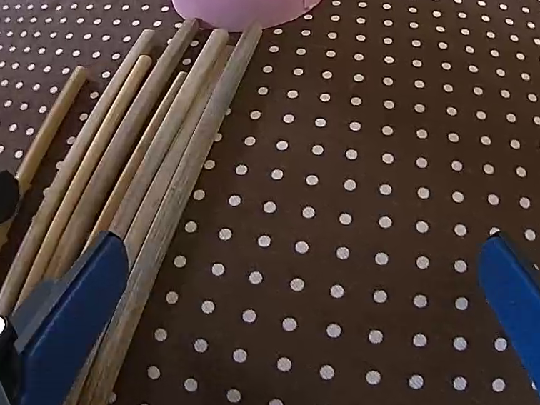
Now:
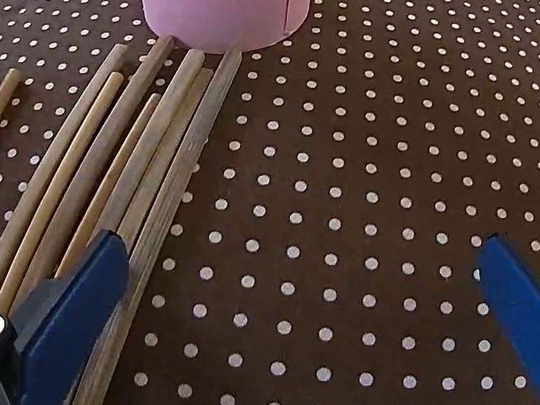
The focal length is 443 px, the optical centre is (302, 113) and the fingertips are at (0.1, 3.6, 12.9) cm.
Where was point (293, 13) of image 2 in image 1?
out of view
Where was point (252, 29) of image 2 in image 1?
[267, 7]
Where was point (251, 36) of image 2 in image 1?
[267, 13]
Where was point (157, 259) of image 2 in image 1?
[178, 225]
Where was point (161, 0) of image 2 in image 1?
out of view
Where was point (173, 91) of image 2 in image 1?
[198, 69]
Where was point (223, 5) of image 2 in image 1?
out of view
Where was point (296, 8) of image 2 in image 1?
out of view
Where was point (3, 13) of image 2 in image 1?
[41, 11]
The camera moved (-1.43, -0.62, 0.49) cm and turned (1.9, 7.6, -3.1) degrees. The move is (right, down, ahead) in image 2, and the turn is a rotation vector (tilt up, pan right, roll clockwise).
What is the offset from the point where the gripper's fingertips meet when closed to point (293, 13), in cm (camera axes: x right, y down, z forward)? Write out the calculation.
Same point in image 1: out of view, so can't triangulate
Depth by eye ~ 17.8 cm
Right of the camera = (x - centre x) * depth / focal length = (293 - 302) * 17.8 / 443 = -0.4 cm
Down from the camera = (y - centre y) * depth / focal length = (13 - 113) * 17.8 / 443 = -4.0 cm
From the fingertips = (right, down, depth) - fingertips = (-0.4, -4.0, 17.8) - (0.1, 3.6, 12.9) = (-0.5, -7.6, 4.9) cm
If I closed now, would that point be between the fingertips? no
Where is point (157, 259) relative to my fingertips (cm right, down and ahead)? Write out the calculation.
Same point in image 1: (178, 225)
Lens distortion: too large to triangulate
Depth by eye ~ 11.6 cm
Right of the camera ~ -4.1 cm
Down from the camera ~ 4.1 cm
From the fingertips = (right, down, depth) - fingertips = (-4.1, 4.1, 11.6) - (0.1, 3.6, 12.9) = (-4.2, 0.5, -1.3) cm
If I closed now, would that point be between the fingertips? maybe
